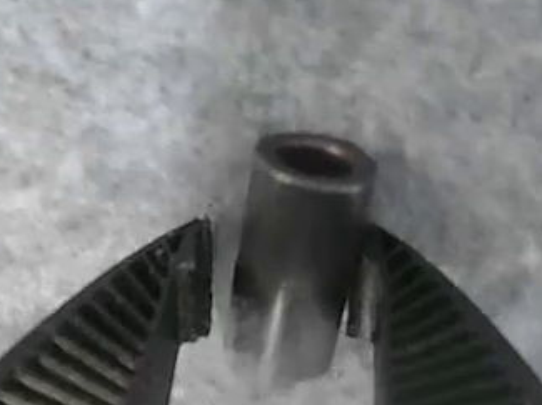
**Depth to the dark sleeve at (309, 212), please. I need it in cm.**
10.8cm.

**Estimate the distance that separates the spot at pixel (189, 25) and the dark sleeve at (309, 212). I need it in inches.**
1.3in.

